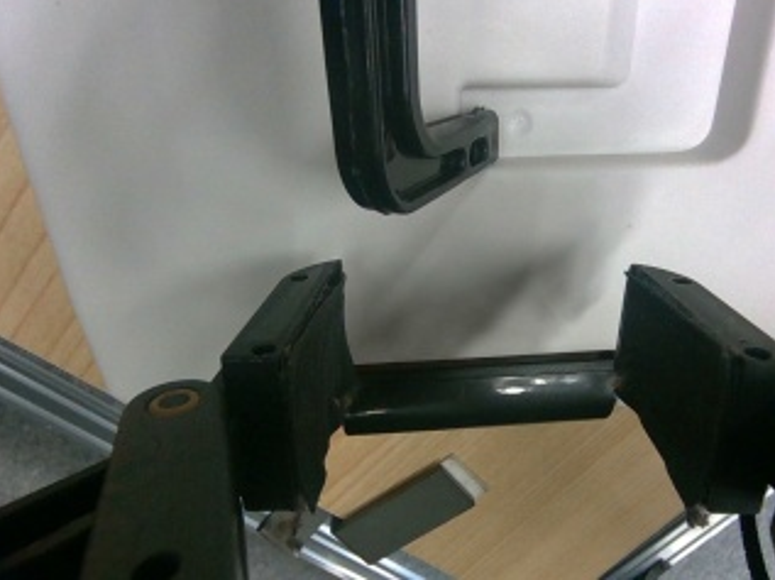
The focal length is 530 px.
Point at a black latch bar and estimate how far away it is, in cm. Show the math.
Location: (480, 397)
Opposite edges: (477, 357), (481, 426)
Size in pixels = √((481 − 477)² + (426 − 357)²) = 69 px
Actual size ≈ 1.7 cm
Distance from the camera = focal length × actual size ÷ size in pixels = 530 × 1.7 ÷ 69 = 13.1 cm
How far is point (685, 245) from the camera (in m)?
0.119
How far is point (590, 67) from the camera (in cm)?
10.5
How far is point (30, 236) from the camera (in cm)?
13.1
